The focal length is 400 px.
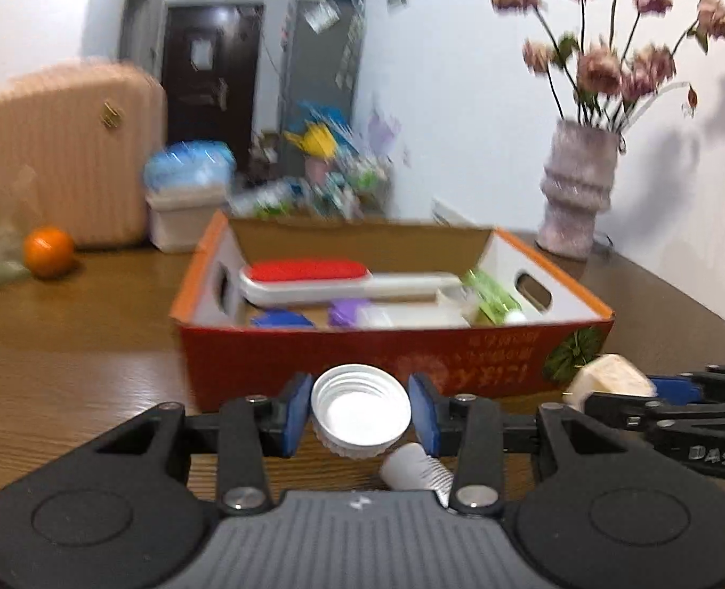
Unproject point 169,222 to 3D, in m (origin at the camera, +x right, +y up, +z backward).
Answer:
(-0.247, 0.091, -0.461)

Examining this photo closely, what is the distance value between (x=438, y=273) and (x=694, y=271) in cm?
53.7

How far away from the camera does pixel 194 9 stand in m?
3.437

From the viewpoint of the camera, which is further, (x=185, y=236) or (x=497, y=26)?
(x=497, y=26)

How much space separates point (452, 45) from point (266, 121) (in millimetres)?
3468

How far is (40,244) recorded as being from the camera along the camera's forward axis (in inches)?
13.82

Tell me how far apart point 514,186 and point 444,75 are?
2.357ft

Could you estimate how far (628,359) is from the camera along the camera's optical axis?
0.361m

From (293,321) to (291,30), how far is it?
3004 millimetres

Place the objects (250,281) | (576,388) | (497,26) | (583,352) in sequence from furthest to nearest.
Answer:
(497,26), (250,281), (583,352), (576,388)

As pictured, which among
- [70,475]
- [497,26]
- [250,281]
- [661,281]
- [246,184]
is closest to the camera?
[70,475]

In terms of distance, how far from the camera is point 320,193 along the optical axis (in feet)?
8.462

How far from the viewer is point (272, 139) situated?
393.8cm

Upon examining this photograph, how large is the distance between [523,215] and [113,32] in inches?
129.00

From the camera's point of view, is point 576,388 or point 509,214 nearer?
point 576,388

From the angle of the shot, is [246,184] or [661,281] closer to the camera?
[661,281]

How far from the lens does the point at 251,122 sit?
431.0 centimetres

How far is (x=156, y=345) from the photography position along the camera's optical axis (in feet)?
0.999

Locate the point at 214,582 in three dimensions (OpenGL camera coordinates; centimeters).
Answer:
(-1.9, -3.8, -3.9)

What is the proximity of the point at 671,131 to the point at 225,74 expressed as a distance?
15.161ft

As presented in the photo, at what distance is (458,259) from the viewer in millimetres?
489

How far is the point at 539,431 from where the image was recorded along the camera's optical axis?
0.293ft

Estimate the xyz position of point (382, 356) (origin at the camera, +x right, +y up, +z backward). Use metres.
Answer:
(0.012, -0.038, -0.245)
